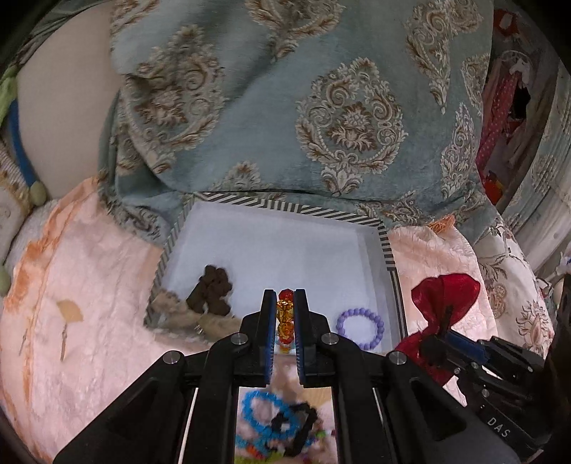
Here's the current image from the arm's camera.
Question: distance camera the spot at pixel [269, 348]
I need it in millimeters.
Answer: About 79 millimeters

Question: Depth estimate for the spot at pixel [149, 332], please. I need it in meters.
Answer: About 0.223 meters

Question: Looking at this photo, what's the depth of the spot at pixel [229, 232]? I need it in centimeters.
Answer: About 33.6 centimeters

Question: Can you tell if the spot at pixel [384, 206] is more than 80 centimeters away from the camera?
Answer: No

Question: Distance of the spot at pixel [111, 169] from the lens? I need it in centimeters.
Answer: About 29.3 centimeters

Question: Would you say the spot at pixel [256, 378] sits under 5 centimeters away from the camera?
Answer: No

